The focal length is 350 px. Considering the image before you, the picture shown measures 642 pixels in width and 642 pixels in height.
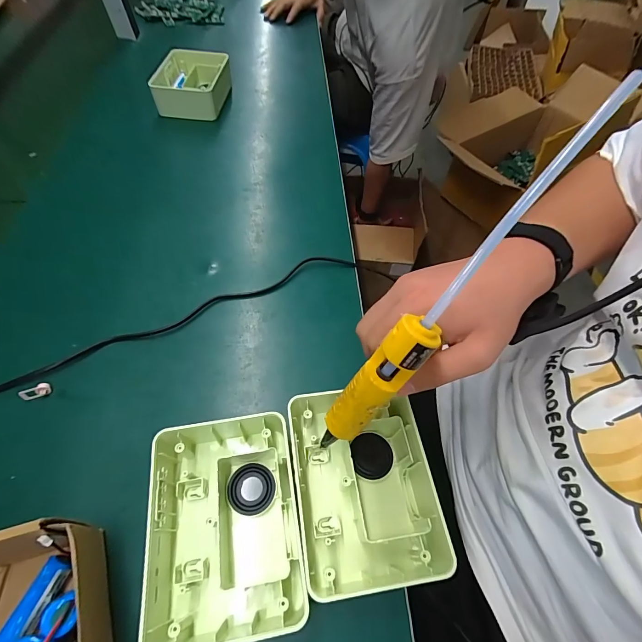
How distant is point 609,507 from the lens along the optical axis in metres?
0.25

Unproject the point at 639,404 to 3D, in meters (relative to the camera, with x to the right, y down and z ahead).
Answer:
(0.242, 0.063, 0.268)

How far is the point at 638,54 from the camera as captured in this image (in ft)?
4.00

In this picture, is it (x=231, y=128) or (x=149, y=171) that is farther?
(x=231, y=128)

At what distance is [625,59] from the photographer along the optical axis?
123.9cm

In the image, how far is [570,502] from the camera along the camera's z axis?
0.897 feet

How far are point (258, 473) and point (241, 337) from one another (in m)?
0.14

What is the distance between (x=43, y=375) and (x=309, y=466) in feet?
0.89

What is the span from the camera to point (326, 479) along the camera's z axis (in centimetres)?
30.5

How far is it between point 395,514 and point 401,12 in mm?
878

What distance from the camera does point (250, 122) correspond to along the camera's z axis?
0.61 m

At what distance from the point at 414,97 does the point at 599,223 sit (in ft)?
2.14

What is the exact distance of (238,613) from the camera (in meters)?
0.26

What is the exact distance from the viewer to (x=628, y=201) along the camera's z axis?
334 mm

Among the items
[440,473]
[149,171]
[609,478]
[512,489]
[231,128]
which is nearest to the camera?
[609,478]

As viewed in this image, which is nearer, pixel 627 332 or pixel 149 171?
pixel 627 332

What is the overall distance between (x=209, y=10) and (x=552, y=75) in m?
1.40

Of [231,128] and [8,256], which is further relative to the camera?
[231,128]

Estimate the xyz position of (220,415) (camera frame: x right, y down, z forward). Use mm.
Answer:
(-96, 90, 334)

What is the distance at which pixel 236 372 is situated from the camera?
0.36 metres

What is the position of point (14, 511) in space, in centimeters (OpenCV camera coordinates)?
(-25.1, 15.6, 28.5)

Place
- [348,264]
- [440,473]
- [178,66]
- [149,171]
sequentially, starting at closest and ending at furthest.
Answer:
1. [440,473]
2. [348,264]
3. [149,171]
4. [178,66]

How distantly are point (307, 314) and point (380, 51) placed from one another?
67.7 centimetres
